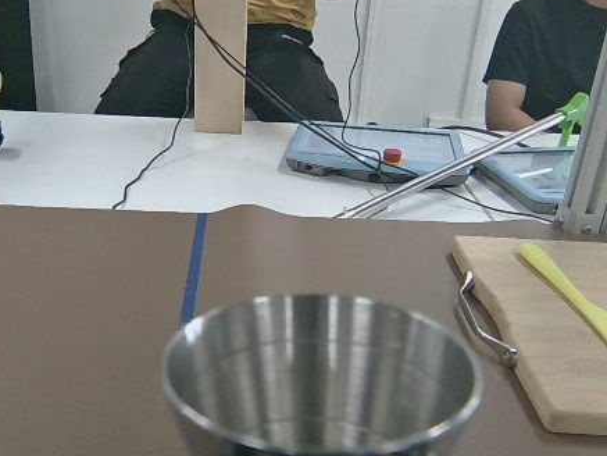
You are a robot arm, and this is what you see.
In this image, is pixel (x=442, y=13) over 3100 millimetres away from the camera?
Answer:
No
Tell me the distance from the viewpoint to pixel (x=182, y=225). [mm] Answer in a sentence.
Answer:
Pixel (x=182, y=225) sits about 624 millimetres away.
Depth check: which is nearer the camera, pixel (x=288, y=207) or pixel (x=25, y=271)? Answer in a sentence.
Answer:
Pixel (x=25, y=271) is closer to the camera.
